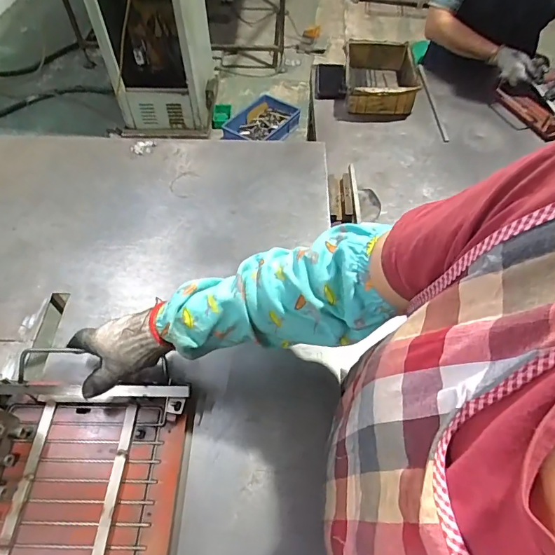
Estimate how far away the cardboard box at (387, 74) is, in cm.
113.9
